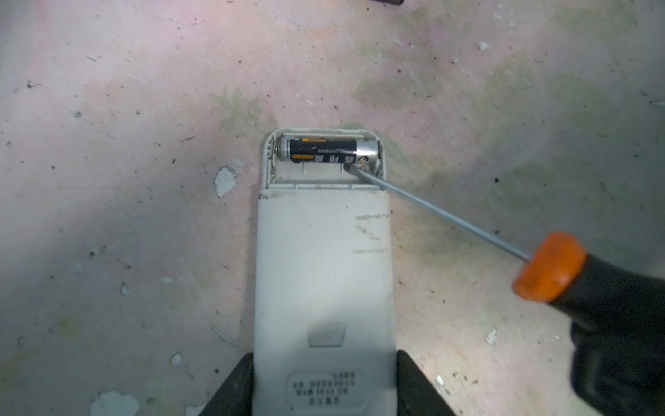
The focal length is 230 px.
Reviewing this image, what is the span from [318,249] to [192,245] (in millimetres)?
57

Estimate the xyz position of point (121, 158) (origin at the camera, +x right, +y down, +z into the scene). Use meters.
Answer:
(-0.091, -0.029, 0.104)

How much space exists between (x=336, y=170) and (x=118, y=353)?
11.3 centimetres

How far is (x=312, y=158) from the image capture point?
9.4 cm

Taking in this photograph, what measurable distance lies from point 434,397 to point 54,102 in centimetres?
18.7

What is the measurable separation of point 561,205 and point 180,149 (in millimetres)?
181

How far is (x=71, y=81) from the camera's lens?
0.107 m

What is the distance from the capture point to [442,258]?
0.347 feet

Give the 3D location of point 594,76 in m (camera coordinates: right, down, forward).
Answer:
(0.140, -0.073, 0.121)

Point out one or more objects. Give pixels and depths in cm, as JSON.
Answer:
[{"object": "remote control", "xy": [324, 269], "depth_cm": 8.6}]

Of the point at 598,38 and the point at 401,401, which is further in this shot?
the point at 598,38

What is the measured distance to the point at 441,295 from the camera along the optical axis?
0.104m

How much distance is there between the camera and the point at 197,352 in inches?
3.79

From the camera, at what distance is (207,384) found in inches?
3.73

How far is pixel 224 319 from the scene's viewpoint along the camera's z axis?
98 millimetres

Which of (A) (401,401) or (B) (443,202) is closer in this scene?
(A) (401,401)

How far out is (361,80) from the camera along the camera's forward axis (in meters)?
0.115

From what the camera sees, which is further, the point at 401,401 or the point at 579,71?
the point at 579,71
